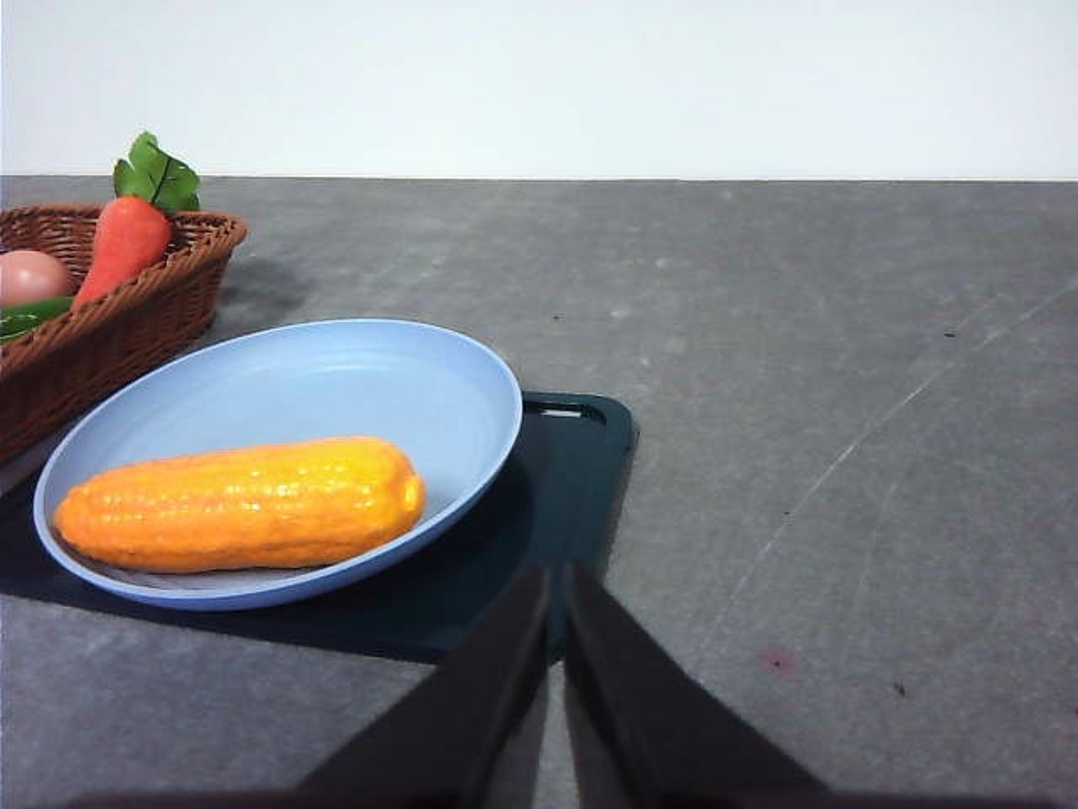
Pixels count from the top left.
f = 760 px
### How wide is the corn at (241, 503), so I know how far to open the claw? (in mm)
44 mm

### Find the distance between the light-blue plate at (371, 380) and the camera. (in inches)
15.9 in

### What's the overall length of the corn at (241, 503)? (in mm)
136 mm

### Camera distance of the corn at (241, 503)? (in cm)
27.1 cm

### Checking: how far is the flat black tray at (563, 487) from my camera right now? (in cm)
33.3 cm

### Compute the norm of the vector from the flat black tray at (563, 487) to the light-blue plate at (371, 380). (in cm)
13.3 cm

